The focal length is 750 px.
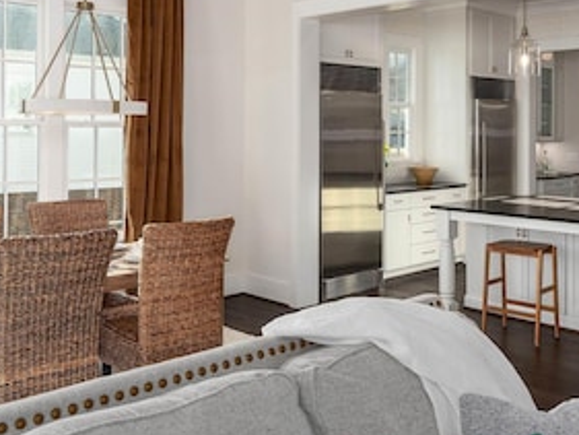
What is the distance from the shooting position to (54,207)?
4563 millimetres

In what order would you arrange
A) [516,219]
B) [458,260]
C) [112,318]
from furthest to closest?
[458,260] > [516,219] > [112,318]

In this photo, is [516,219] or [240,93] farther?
[240,93]

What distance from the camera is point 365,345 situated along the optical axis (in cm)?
167

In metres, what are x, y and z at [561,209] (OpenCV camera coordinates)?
(1.89, -0.06, 5.07)

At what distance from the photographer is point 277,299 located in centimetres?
620

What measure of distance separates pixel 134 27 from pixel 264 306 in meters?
2.34

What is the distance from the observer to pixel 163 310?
346 centimetres

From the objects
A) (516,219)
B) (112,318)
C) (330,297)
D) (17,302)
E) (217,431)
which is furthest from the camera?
(330,297)

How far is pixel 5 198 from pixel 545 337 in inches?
147

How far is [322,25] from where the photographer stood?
6.10m

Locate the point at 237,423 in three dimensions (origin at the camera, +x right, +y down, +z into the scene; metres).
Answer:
(-0.08, 0.34, 1.30)

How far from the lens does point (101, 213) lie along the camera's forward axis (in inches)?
184

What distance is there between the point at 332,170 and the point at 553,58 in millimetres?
4080

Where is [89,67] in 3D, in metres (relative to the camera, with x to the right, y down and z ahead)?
(-1.43, -1.09, 5.55)

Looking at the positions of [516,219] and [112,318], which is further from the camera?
[516,219]

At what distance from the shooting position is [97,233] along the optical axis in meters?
3.12

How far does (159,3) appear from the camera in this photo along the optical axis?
5.64 metres

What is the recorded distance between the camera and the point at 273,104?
6.12 metres

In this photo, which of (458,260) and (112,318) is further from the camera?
(458,260)

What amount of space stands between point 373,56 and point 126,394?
5412 mm

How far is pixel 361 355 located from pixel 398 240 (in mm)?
5557

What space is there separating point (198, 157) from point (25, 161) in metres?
1.33
